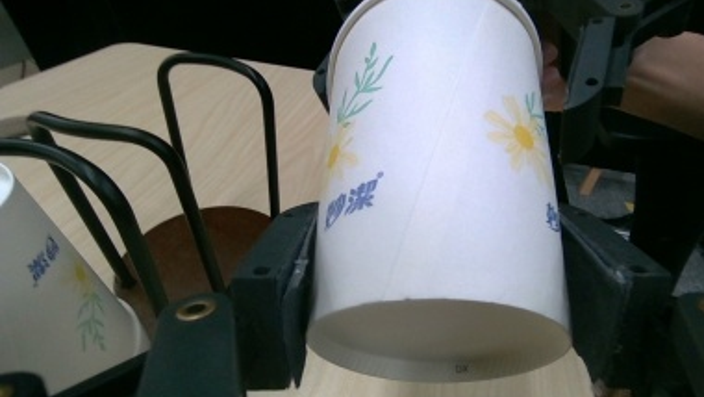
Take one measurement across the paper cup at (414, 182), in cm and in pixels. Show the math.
True size: about 4.4 cm
Edge pixels: (325, 182), (553, 182)
Size in pixels = 553 - 325 = 228 px
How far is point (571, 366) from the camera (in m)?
0.236
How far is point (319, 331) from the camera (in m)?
0.073
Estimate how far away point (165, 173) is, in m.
0.347
